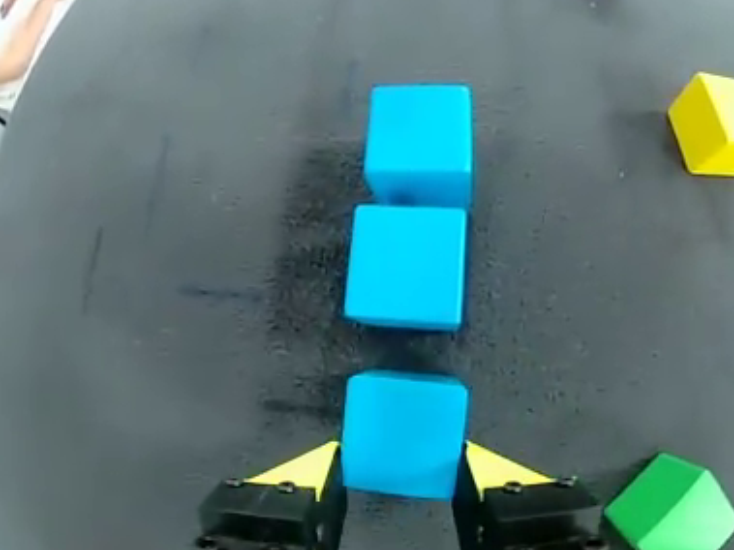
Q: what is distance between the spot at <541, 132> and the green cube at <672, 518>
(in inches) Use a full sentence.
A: Measured in 3D, the distance from the spot at <541, 132> to the green cube at <672, 518> is 5 inches.
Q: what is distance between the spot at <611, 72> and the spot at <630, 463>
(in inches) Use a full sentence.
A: Measured in 3D, the distance from the spot at <611, 72> to the spot at <630, 463> is 6 inches.
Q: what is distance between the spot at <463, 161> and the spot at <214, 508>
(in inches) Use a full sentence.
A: Measured in 3D, the distance from the spot at <463, 161> to the spot at <214, 508> is 4 inches.
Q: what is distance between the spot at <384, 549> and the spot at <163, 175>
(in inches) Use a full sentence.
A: Measured in 3D, the distance from the spot at <384, 549> to the spot at <163, 175> is 7 inches.
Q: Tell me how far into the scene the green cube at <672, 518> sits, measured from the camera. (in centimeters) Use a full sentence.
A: The z-distance from the camera to the green cube at <672, 518> is 7 centimeters.
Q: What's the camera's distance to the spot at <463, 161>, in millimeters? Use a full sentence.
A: From the lens, the spot at <463, 161> is about 106 millimeters away.
